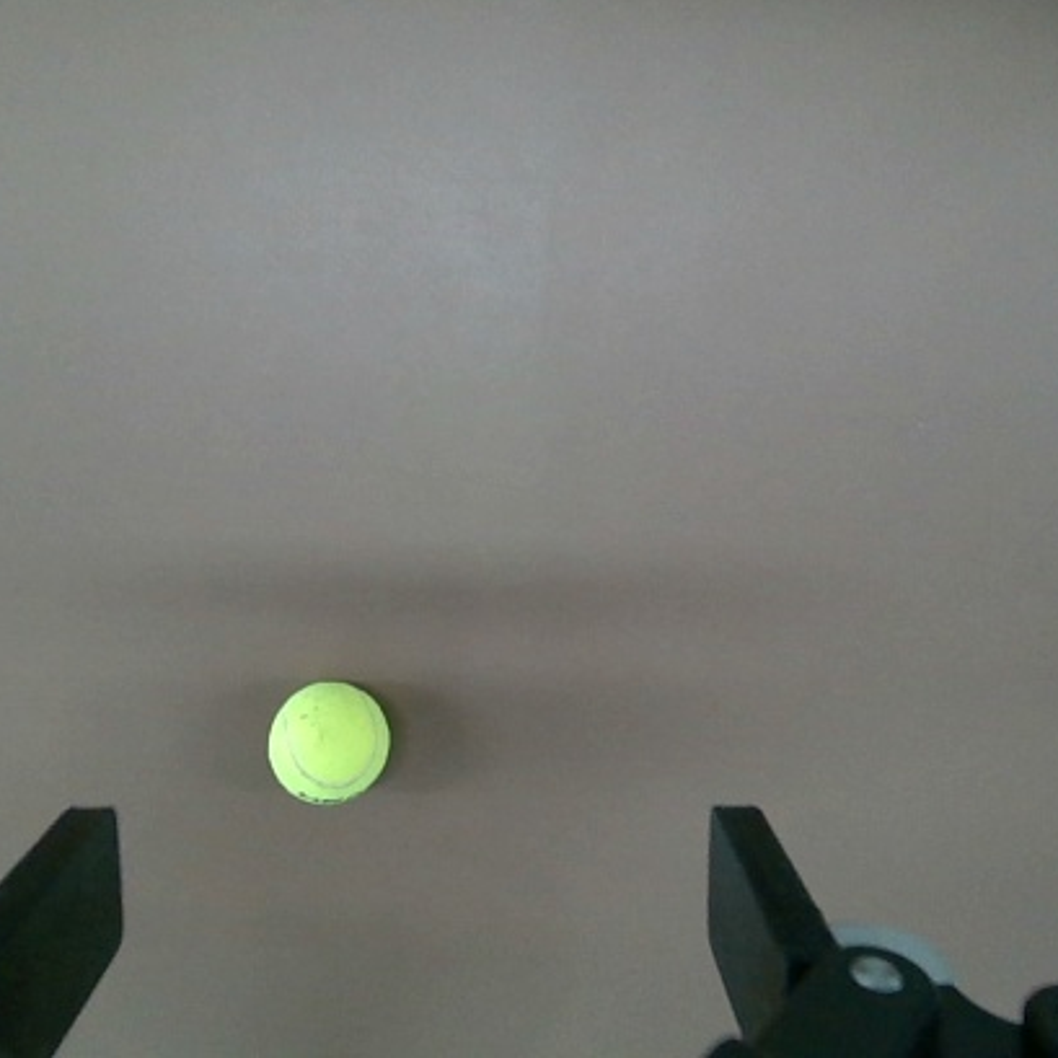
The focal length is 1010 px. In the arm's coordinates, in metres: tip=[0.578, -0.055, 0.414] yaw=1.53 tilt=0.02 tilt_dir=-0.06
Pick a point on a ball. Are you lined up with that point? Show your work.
Ball: at (327, 746)
Where the gripper would land: (464, 478)
Offset right in the image: about -0.076 m
Offset up in the image: about -0.134 m
Image right, in the arm's axes = (cos(yaw), sin(yaw)) = (cos(1.53), sin(1.53)) = (0.041, 0.999)
Image up, in the arm's axes = (-sin(yaw), cos(yaw)) = (-0.999, 0.041)
Move = offset right * image right + offset up * image up = -0.076 * (0.041, 0.999) + (-0.134) * (-0.999, 0.041) = (0.131, -0.081) m
New position = tip + move = (0.578, -0.055) + (0.131, -0.081) = (0.709, -0.136) m
Length of the move = sqrt(0.131^2 + (-0.081)^2) = 0.154 m
Lined up (within 0.02 m)? 0.154 >= 0.02, so no
